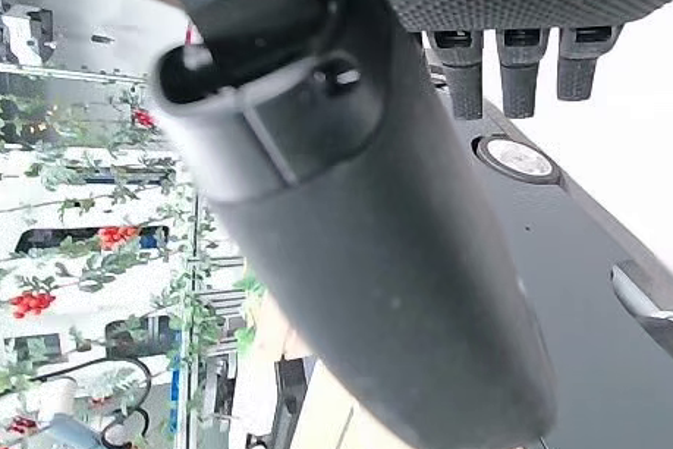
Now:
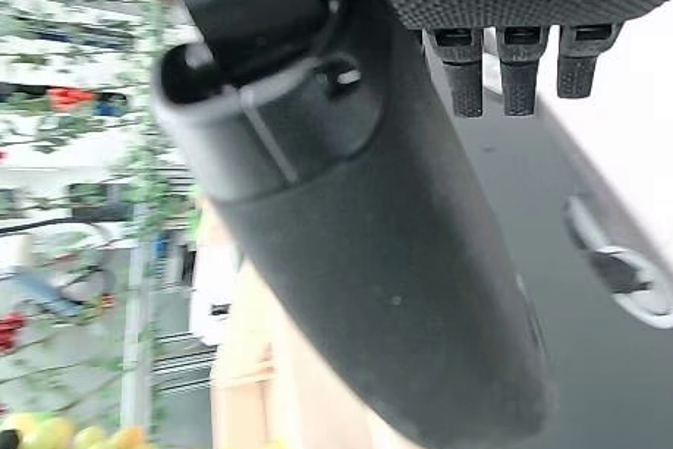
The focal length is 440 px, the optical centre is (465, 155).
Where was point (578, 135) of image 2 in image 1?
[606, 206]
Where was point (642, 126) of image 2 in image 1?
[667, 190]
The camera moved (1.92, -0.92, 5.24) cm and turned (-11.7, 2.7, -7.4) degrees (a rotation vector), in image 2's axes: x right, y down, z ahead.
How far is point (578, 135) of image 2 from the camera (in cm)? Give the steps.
Same point in image 1: (606, 206)
Lens distortion: small
With the camera's turn undone = (606, 206) rotated by (11.7, -2.7, 7.4) degrees = (581, 132)
Disparity in x = 581 - 578 = 3 px, too small to triangulate
Depth by eye ~ 77.7 cm
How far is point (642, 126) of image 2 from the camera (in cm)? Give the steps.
Same point in image 1: (667, 190)
Lens distortion: small
With the camera's turn undone = (667, 190) rotated by (11.7, -2.7, 7.4) degrees = (642, 124)
Disparity in y = 124 - 126 = -2 px, too small to triangulate
Depth by eye ~ 67.9 cm
